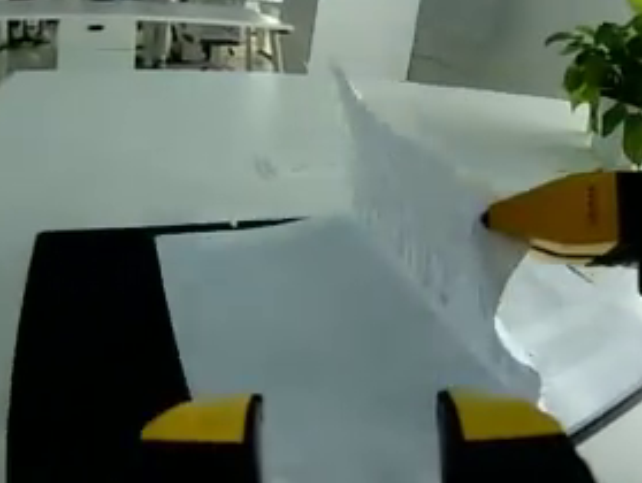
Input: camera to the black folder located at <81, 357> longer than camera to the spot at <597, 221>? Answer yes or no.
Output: yes
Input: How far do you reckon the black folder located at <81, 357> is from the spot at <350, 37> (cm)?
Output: 290.8 cm
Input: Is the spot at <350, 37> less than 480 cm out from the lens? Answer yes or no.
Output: yes
